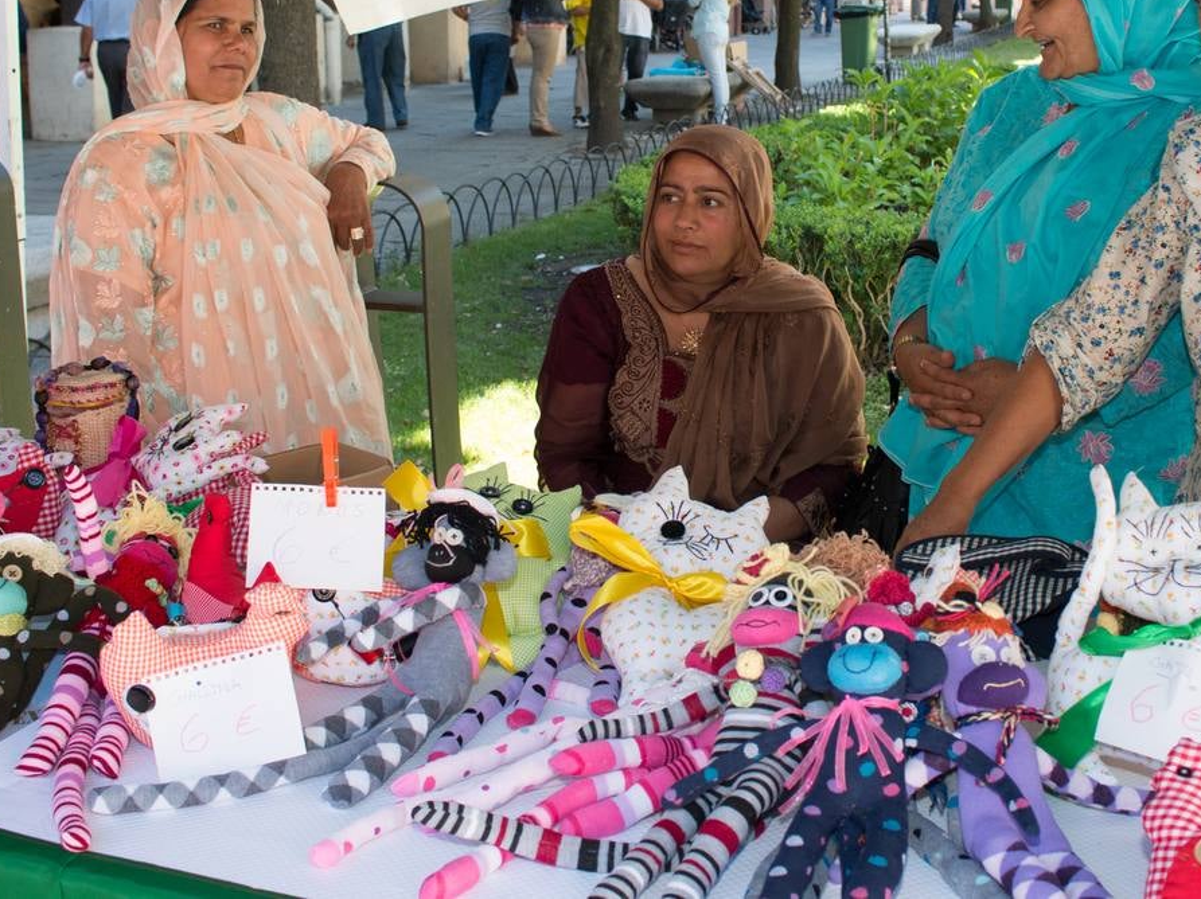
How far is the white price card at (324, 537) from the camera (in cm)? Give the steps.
Edge pixels: (248, 537), (386, 537)
Actual size: about 17.0 cm
Apparent size = 386 - 248 = 138 px
Focal length: about 1480 px
Distance = focal length * actual size / apparent size = 1480 * 17.0 / 138 = 182.3 cm
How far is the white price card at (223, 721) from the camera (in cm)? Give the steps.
Edge pixels: (146, 733), (296, 696)
Actual size: about 17.0 cm
Apparent size = sqrt((296 - 146)^2 + (733 - 696)^2) = 154 px
Distance = focal length * actual size / apparent size = 1480 * 17.0 / 154 = 163.4 cm
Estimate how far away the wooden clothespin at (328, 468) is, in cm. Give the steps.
Edge pixels: (329, 427), (329, 508)
Actual size: about 10.0 cm
Apparent size = 508 - 427 = 81 px
Distance = focal length * actual size / apparent size = 1480 * 10.0 / 81 = 182.7 cm
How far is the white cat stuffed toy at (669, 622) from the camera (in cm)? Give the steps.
Edge pixels: (679, 465), (679, 691)
Actual size: about 28.3 cm
Apparent size = 691 - 465 = 226 px
Distance = focal length * actual size / apparent size = 1480 * 28.3 / 226 = 185.3 cm
